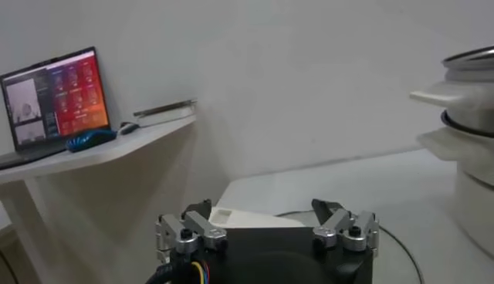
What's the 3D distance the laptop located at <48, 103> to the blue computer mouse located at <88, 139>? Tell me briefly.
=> Just about 42.7 cm.
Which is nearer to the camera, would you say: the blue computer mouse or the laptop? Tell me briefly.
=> Should be the blue computer mouse.
